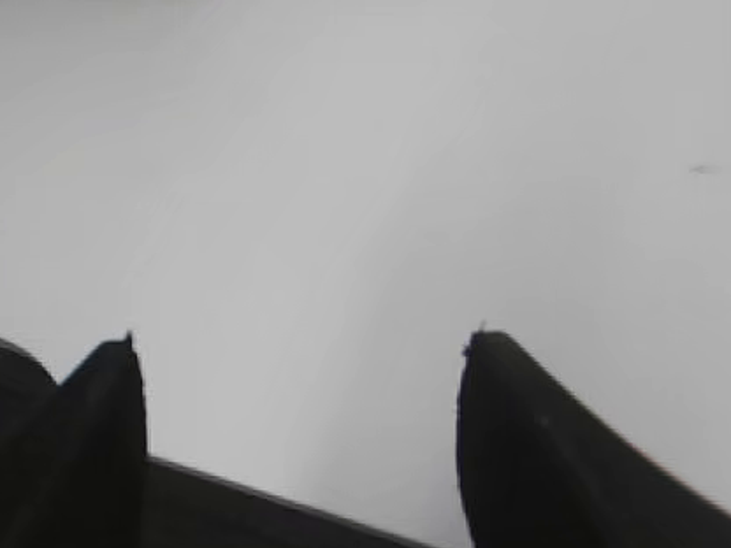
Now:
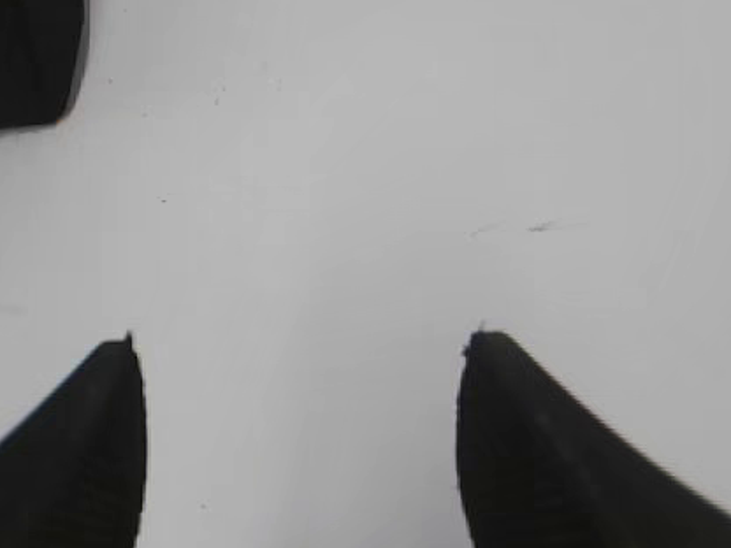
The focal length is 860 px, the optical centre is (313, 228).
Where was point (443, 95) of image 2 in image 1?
[623, 8]
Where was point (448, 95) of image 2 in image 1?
[629, 9]
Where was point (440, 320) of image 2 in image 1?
[575, 251]
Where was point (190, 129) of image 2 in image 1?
[346, 6]
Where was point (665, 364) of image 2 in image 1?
out of view
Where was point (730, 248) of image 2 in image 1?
out of view
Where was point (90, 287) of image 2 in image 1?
[224, 155]
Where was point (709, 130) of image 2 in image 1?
out of view
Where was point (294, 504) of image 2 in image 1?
[394, 406]
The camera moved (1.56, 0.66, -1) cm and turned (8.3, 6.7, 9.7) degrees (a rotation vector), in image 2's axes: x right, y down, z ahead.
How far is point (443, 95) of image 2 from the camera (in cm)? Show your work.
Match in image 1: (623, 8)
Lens distortion: small
With the camera's turn undone = (623, 8) rotated by (-8.3, -6.7, -9.7) degrees = (478, 104)
Parallax in x = 478 - 443 = 35 px
Pixels from centre = 478 - 313 = 165 px
Depth = (focal length * move right - pixels from centre * move ahead) / parallax = (860 * 1.56 - 165 * (-1)) / 35 = (1341.6 - (-165)) / 35 = 1506.6 / 35 = 43.0 cm
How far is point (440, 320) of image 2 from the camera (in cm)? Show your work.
Match in image 1: (575, 251)
Lens distortion: small
With the camera's turn undone = (575, 251) rotated by (-8.3, -6.7, -9.7) degrees = (481, 338)
Parallax in x = 481 - 440 = 41 px
Pixels from centre = 481 - 313 = 168 px
Depth = (focal length * move right - pixels from centre * move ahead) / parallax = (860 * 1.56 - 168 * (-1)) / 41 = (1341.6 - (-168)) / 41 = 1509.6 / 41 = 36.8 cm
